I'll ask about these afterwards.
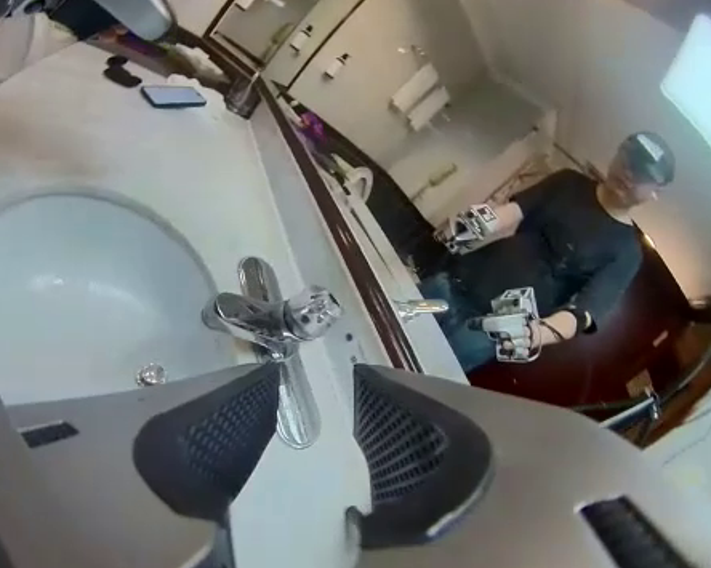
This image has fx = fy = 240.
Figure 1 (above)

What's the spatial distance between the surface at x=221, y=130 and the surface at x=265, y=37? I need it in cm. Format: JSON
{"result_cm": 132.4}
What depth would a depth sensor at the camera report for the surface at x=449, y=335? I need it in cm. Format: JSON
{"result_cm": 91.9}
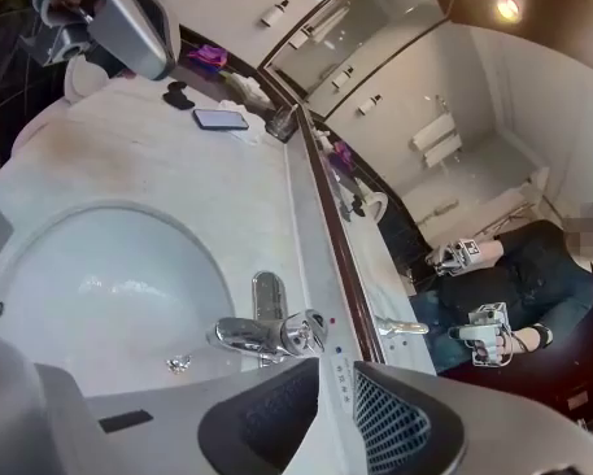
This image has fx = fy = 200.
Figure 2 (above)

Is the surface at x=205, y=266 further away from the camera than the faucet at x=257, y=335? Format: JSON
{"result": true}
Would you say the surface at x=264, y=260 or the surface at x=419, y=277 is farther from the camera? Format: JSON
{"result": "surface at x=419, y=277"}
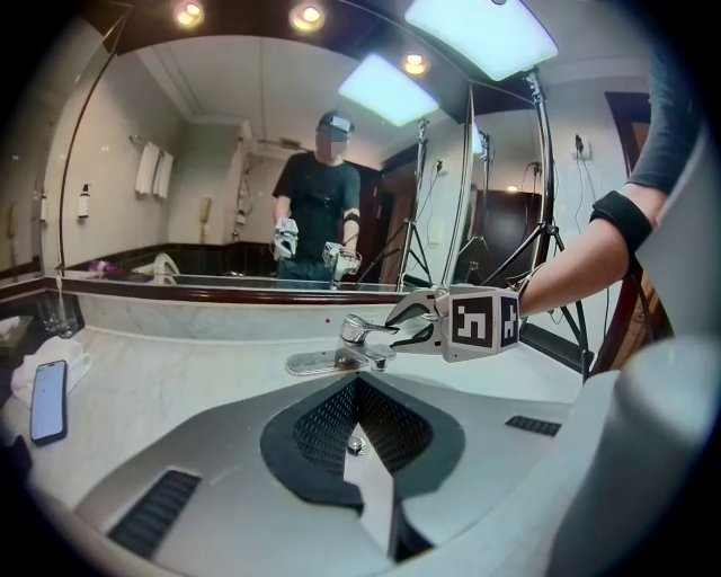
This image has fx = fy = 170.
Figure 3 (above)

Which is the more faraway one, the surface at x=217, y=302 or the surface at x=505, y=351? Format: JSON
{"result": "surface at x=217, y=302"}
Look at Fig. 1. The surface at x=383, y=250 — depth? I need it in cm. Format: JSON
{"result_cm": 89.2}
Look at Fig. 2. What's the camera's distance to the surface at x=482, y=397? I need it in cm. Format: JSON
{"result_cm": 3.4}
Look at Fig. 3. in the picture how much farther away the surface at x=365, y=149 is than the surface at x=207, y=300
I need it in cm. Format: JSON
{"result_cm": 137.0}
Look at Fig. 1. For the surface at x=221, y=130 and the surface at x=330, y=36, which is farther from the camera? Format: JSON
{"result": "surface at x=330, y=36"}
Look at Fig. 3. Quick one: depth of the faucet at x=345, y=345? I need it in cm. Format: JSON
{"result_cm": 33.5}
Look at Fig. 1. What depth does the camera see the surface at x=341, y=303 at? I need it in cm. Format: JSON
{"result_cm": 36.4}
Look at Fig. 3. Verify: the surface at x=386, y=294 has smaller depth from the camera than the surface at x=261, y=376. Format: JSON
{"result": false}
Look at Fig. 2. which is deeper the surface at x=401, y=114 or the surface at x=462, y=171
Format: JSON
{"result": "surface at x=462, y=171"}
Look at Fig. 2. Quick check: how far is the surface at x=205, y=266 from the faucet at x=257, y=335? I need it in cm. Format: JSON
{"result_cm": 17.2}
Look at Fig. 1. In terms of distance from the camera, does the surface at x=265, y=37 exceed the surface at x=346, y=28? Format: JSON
{"result": true}
